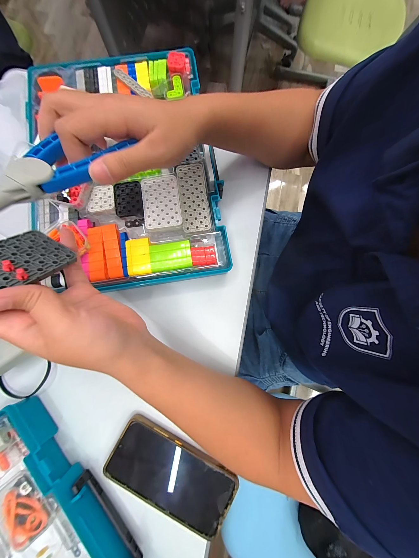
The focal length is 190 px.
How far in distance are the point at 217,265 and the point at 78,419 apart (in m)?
0.280

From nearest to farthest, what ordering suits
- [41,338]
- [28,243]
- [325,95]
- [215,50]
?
[41,338] → [28,243] → [325,95] → [215,50]

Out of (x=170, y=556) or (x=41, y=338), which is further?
(x=170, y=556)

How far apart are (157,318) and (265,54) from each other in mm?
1626

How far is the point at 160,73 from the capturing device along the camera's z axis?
0.957 feet

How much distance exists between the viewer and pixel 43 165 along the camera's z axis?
142 millimetres

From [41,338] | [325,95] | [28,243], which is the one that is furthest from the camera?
[325,95]

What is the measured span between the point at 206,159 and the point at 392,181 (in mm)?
217

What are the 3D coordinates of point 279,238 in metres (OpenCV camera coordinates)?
(0.166, -0.095, 0.444)

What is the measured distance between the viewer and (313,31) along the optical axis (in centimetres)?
68.2

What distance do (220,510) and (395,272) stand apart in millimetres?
329

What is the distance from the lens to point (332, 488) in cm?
16.0

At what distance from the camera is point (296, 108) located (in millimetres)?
252

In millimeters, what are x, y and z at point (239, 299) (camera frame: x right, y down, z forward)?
(45, 31, 286)

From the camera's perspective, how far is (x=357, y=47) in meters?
0.729

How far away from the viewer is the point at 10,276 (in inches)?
5.54

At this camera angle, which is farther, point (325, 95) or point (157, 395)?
point (325, 95)

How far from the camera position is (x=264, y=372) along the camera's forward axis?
426 mm

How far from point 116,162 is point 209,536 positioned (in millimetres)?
419

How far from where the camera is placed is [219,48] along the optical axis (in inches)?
42.47

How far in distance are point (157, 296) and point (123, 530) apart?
0.284m

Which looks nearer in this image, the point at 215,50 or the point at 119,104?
the point at 119,104

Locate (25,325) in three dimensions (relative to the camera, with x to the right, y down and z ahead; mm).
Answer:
(-129, 33, 132)
